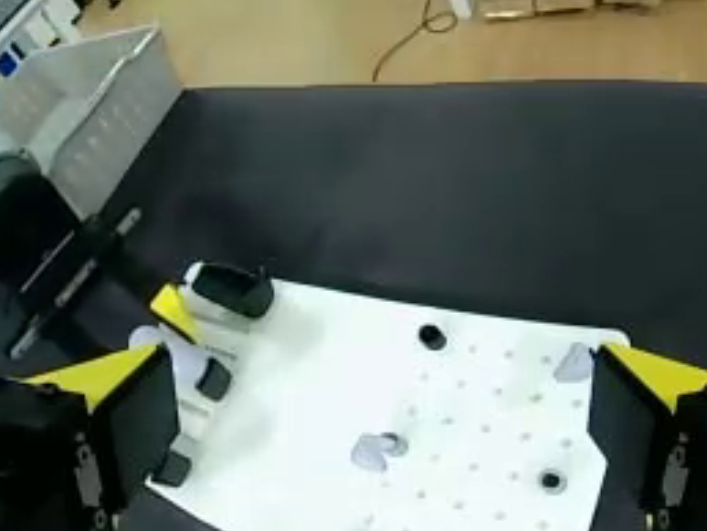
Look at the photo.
(1) I'm trying to tell which is farther from the camera, the point at (437,277) or the point at (456,403).
Solution: the point at (437,277)
(2) Depth reading at the point at (149,187)?
Solution: ~517 millimetres
(3) How far does the point at (354,34) sit from the point at (437,277)?
Solution: ~1778 millimetres
(4) The point at (445,198) and the point at (354,34): which one is nearer to the camera?
Solution: the point at (445,198)
(5) The point at (672,431) is less than 46 millimetres from camera, true?
Solution: no
(6) depth of the point at (20,50)
Solution: ~2020 millimetres
